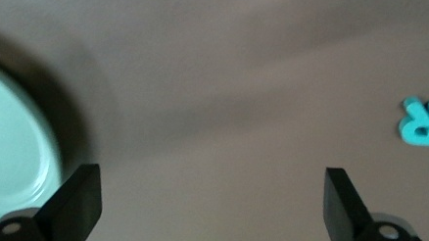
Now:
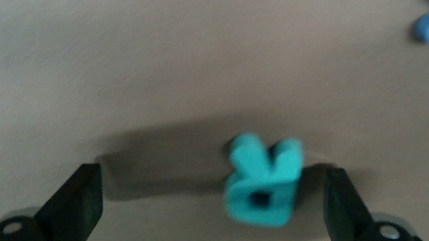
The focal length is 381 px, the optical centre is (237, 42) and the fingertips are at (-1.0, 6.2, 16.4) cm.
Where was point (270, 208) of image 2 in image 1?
[427, 135]
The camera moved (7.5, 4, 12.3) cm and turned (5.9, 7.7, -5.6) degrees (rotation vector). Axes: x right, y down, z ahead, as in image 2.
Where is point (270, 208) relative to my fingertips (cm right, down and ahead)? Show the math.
Match in image 1: (427, 135)
Lens distortion: small
Corrected for the turn = (427, 135) rotated by (-5.9, -7.7, 5.6) degrees = (360, 187)
Parallax in x = 360 - 270 = 90 px
Pixels from centre = 360 - 237 = 123 px
Depth = (focal length * move right - pixels from centre * move ahead) / parallax = (381 * 7.5 - 123 * 12.3) / 90 = (2857.5 - 1512.9) / 90 = 1344.6 / 90 = 14.9 cm
Right of the camera = (x - centre x) * depth / focal length = (270 - 237) * 14.9 / 381 = 1.3 cm
Down from the camera = (y - centre y) * depth / focal length = (208 - 42) * 14.9 / 381 = 6.5 cm
Offset = (right, down, depth) - fingertips = (1.3, 6.5, 14.9) - (-1.0, 6.2, 16.4) = (2.3, 0.3, -1.5) cm
Between the fingers? maybe
